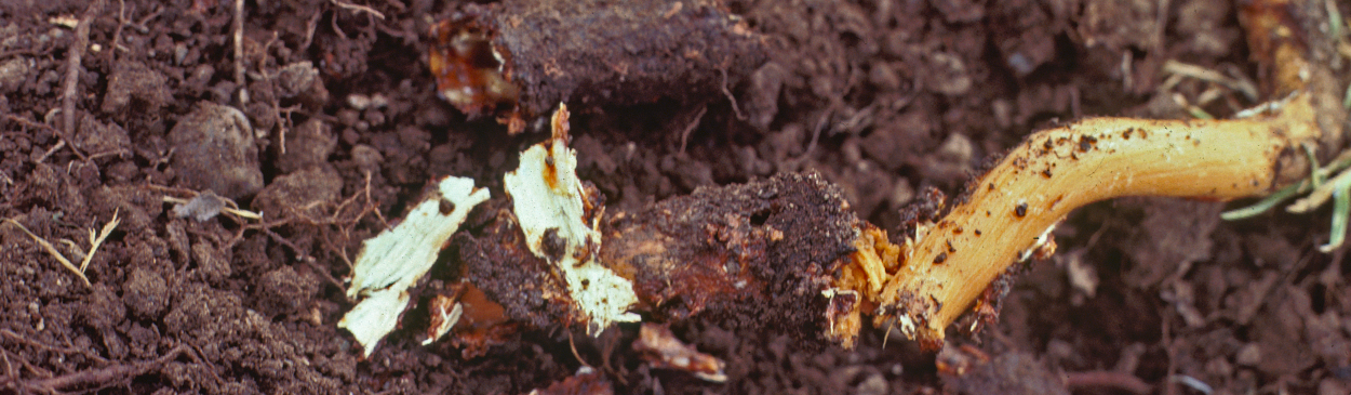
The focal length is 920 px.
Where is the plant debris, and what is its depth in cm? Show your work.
Pixel: (404, 259)
Opposite edges: (351, 333), (464, 179)
Apparent size = √((464 - 351)² + (333 - 179)²) = 191 px
Actual size ≈ 3.1 cm
Depth = focal length · actual size / apparent size = 920 · 3.1 / 191 = 14.9 cm
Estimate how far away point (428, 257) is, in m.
0.147
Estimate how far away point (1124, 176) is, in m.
0.156
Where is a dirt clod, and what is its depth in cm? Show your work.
Pixel: (216, 152)
Opposite edges: (188, 114), (252, 195)
Apparent size = √((252 - 188)² + (195 - 114)²) = 103 px
Actual size ≈ 1.7 cm
Depth = focal length · actual size / apparent size = 920 · 1.7 / 103 = 15.2 cm
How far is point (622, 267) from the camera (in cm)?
14.4
